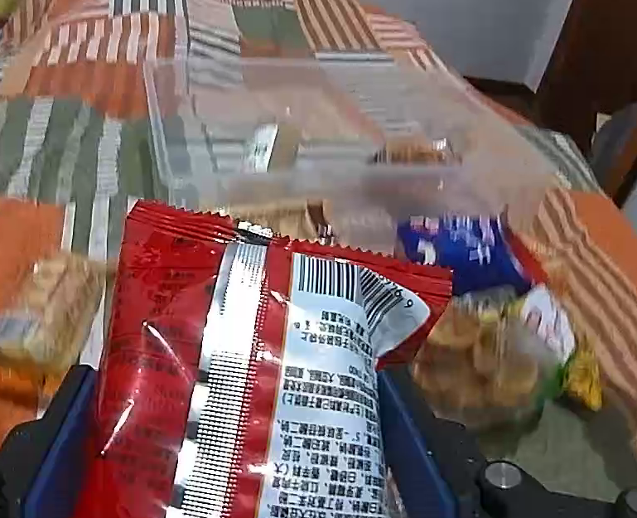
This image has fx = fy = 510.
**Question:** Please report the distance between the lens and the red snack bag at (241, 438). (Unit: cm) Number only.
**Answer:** 9.2

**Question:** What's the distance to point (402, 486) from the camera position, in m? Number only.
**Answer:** 0.092

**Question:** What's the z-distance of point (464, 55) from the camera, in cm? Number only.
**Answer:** 209.6

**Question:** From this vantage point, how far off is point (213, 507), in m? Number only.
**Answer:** 0.083

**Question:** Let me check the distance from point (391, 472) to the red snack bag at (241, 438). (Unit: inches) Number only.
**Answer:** 1.3

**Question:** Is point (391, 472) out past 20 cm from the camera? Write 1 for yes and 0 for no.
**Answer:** 0

